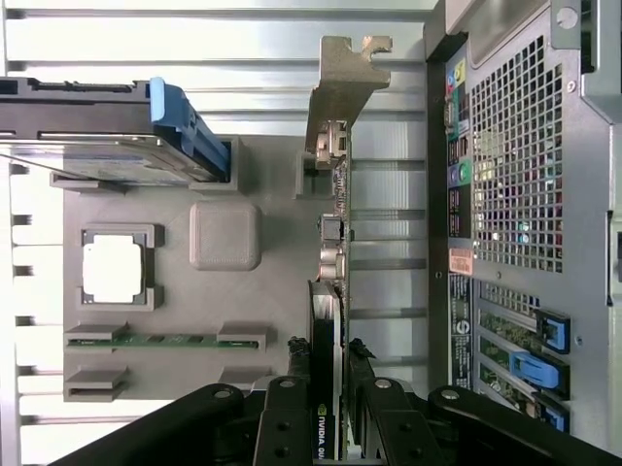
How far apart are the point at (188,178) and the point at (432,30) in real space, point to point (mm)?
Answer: Around 204 mm.
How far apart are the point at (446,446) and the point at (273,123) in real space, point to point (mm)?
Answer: Around 260 mm.
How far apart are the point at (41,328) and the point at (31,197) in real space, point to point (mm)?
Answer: Around 105 mm.
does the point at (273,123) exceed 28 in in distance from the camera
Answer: nope
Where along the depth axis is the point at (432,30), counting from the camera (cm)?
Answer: Close to 27.6 cm.
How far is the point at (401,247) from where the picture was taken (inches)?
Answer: It's roughly 12.1 in from the lens.
